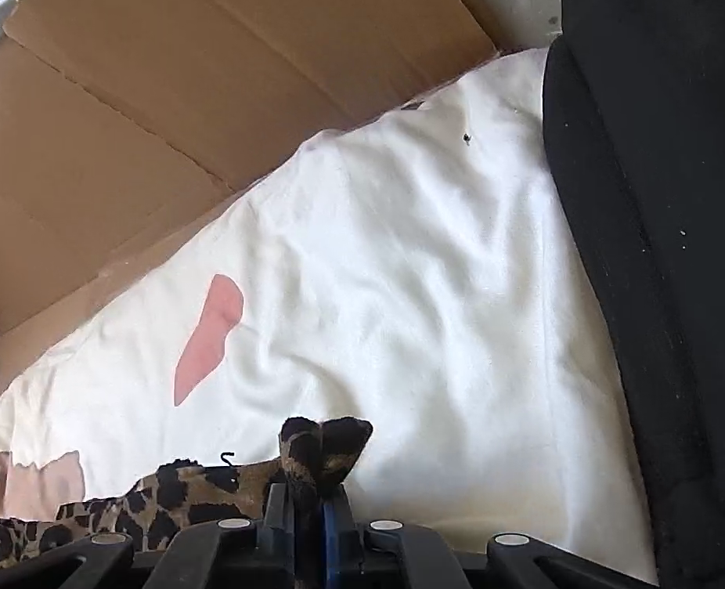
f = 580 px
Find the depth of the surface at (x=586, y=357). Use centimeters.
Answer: Somewhere near 17.3 centimeters.
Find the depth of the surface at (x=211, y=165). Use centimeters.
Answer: Somewhere near 41.3 centimeters.
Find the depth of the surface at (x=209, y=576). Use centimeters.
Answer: Somewhere near 7.3 centimeters.
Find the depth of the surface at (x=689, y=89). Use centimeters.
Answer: Somewhere near 15.8 centimeters.
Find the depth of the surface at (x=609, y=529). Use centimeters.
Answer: Somewhere near 14.1 centimeters.
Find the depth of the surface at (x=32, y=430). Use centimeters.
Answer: Somewhere near 43.2 centimeters.
